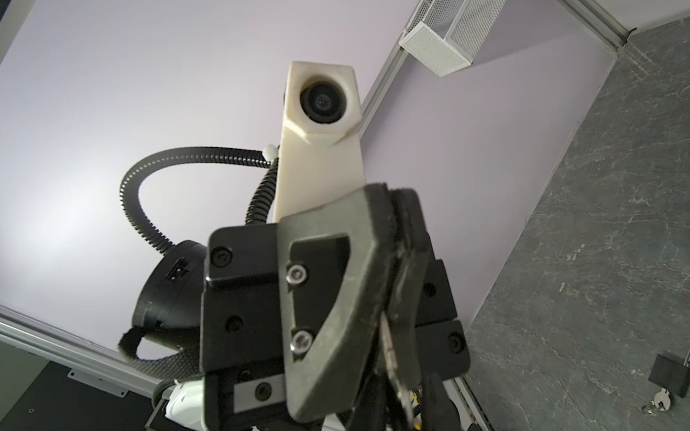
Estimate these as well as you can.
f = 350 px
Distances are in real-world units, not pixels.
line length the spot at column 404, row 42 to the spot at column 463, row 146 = 0.224 m
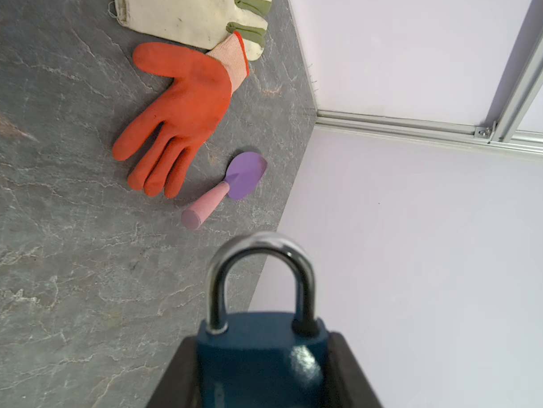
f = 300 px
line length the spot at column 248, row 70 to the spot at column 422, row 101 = 0.443 m
